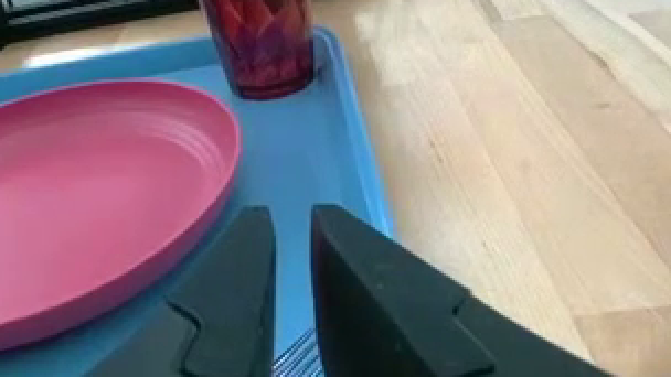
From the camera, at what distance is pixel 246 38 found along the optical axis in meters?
0.481

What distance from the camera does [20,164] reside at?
45.5 centimetres

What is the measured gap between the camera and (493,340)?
0.232 feet

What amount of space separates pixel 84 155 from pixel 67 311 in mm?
178

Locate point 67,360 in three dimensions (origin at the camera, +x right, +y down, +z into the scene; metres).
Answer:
(-0.120, 0.077, 0.315)

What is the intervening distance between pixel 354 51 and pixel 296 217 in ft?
0.713

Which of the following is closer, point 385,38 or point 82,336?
point 82,336

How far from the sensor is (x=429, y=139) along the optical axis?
1.449ft

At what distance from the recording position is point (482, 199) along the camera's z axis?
0.386 m

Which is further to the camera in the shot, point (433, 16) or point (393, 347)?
point (433, 16)

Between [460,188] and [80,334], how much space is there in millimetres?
207

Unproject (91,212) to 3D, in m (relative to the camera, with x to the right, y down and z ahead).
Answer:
(-0.143, 0.015, 0.408)

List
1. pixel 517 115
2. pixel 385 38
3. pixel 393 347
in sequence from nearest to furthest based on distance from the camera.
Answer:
pixel 393 347
pixel 517 115
pixel 385 38

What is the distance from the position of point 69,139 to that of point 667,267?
35.8 cm

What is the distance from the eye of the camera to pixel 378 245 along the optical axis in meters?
0.094

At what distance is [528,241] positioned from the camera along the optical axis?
35.4cm

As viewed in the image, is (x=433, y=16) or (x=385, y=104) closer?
(x=385, y=104)

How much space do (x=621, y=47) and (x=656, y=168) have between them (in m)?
0.149

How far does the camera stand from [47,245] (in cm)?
38.6

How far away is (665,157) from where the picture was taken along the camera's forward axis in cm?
39.7

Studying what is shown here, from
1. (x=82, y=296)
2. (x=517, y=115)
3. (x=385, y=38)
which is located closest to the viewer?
(x=82, y=296)

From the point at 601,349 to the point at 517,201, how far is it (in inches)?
3.98

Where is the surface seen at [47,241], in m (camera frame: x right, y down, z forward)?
(-0.161, 0.030, 0.388)
